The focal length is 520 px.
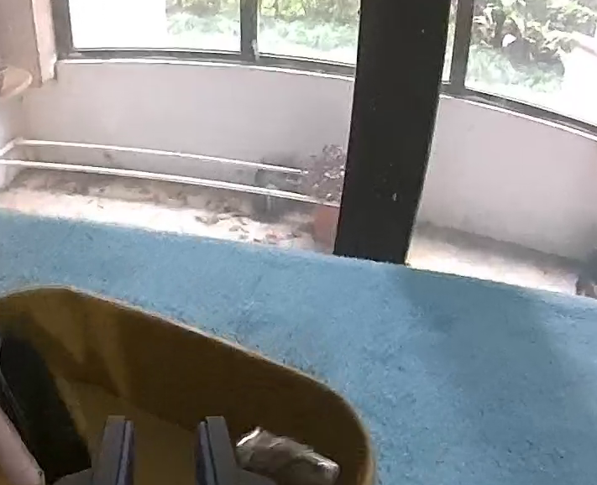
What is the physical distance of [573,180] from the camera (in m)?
1.666

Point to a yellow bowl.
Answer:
[170,336]

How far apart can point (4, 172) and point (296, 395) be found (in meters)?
2.075

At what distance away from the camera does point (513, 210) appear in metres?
1.767

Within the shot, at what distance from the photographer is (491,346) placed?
27.0 cm

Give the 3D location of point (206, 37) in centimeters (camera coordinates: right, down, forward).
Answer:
(-29.7, -74.7, 175.1)

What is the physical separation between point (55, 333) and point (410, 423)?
16.1 centimetres

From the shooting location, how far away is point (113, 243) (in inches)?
12.79

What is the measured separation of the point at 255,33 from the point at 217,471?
1812mm

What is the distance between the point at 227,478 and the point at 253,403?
9.0 cm

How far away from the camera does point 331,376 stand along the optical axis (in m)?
0.243

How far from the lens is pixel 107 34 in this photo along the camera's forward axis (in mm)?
1771

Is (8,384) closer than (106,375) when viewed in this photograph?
Yes

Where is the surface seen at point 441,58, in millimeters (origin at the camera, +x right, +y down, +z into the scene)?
(113, -137, 363)

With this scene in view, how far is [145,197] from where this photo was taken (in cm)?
181.5

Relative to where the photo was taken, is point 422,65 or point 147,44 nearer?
point 422,65

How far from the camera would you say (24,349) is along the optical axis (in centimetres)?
14.5

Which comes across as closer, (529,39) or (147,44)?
(529,39)
